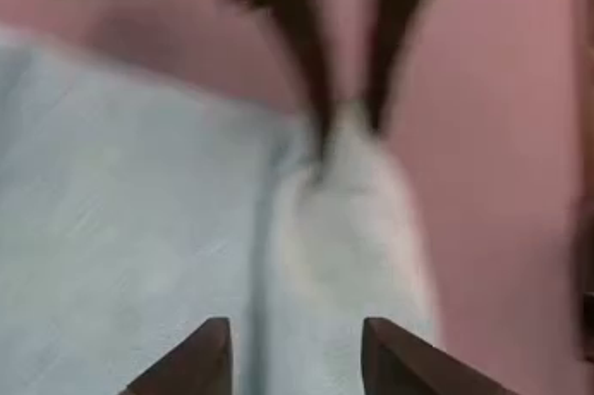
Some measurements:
[INFO] fingertip approach distance the ridge at (327, 280): 9.4 cm.
[INFO] left/right shift for the ridge at (327, 280): Right: 2.0 cm.
